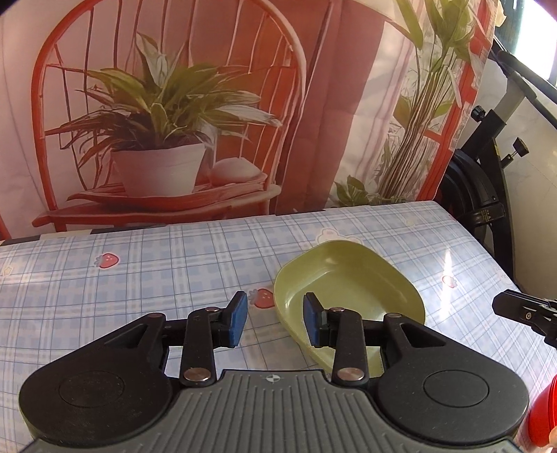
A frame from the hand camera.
the point at (114,72) depth estimate (mm): 236
3D distance between the point at (264,428) and the point at (114,72) (mm): 372
closest between the point at (205,306) and the point at (162,156): point at (205,306)
est. distance the point at (106,81) to the point at (162,156) (mm): 146
the point at (206,98) depth from viewpoint (mm): 315
the point at (106,81) vs the point at (264,428) farther: point at (106,81)
camera depth of the point at (231,148) (mm): 393
